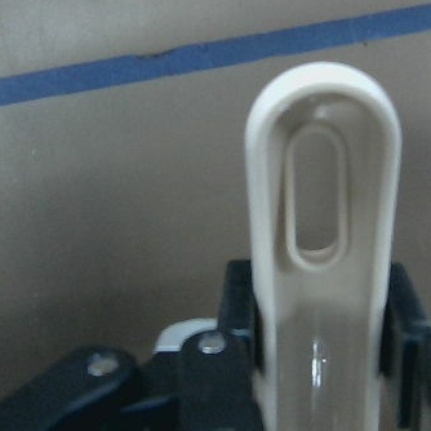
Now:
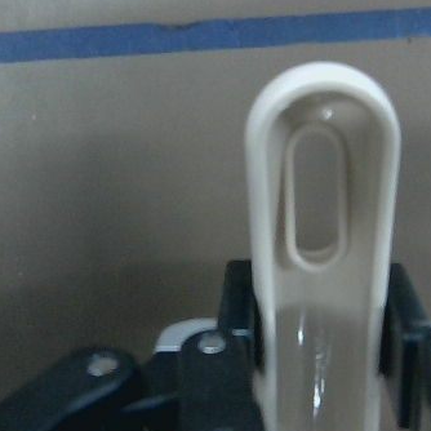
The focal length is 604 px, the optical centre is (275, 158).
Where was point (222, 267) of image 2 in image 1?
[221, 270]
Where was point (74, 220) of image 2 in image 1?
[79, 241]
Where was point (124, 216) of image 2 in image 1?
[124, 232]
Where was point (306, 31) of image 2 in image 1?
[271, 47]
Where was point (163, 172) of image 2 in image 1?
[155, 188]
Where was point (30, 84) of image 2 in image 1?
[26, 122]
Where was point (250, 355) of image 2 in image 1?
on the gripper
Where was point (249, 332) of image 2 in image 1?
on the gripper
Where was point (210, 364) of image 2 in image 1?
on the gripper
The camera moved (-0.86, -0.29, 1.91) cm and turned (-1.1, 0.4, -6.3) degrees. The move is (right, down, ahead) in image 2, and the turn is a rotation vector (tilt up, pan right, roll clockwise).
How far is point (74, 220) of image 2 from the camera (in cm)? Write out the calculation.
In image 1: (79, 241)
Lens distortion: small
Without the rotation = (79, 241) rotated by (1.1, -0.4, 6.3) degrees = (67, 207)
Disparity in y = 207 - 220 = -13 px
Pixels from centre = 207 - 158 = 49 px
Depth = (focal length * move down - pixels from centre * move ahead) / disparity = (604 * (-0.29) - 49 * 1.91) / (-13) = (-175.16 - 93.59) / (-13) = -268.75 / (-13) = 20.7 cm
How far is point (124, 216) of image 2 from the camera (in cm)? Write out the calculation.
In image 1: (124, 232)
Lens distortion: small
Without the rotation = (124, 232) rotated by (1.1, -0.4, 6.3) degrees = (113, 203)
Disparity in y = 203 - 216 = -13 px
Pixels from centre = 203 - 158 = 45 px
Depth = (focal length * move down - pixels from centre * move ahead) / disparity = (604 * (-0.29) - 45 * 1.91) / (-13) = (-175.16 - 85.95) / (-13) = -261.11 / (-13) = 20.1 cm
